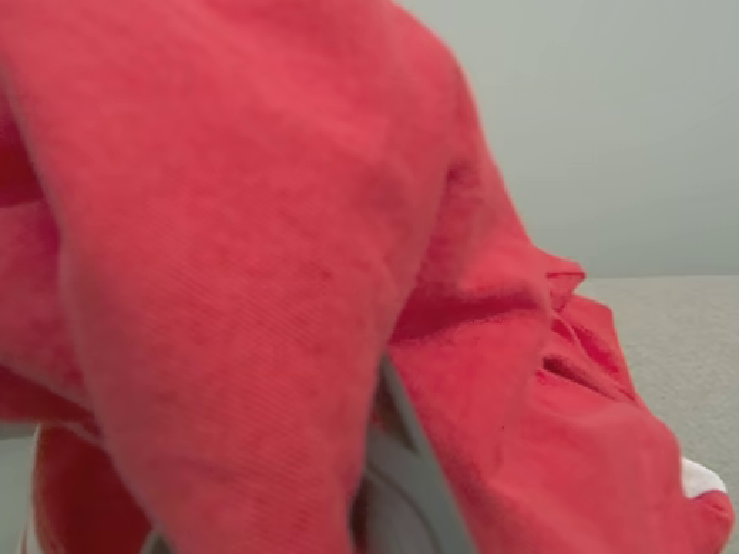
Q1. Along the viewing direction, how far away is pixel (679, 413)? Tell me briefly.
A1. I'd estimate 0.394 meters.

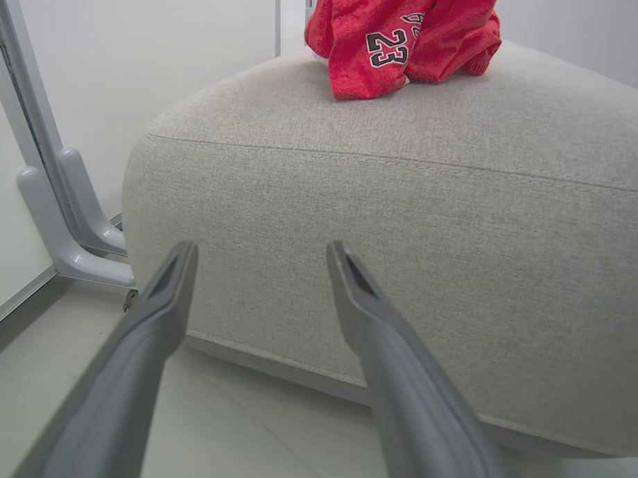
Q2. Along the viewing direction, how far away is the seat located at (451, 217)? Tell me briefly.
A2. I'd estimate 0.242 meters.

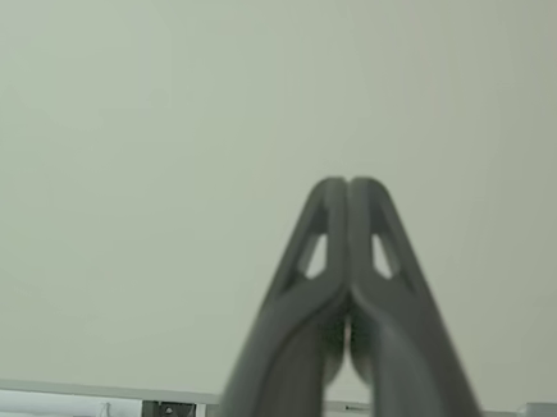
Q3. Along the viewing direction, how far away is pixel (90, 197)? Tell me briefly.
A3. I'd estimate 0.825 meters.

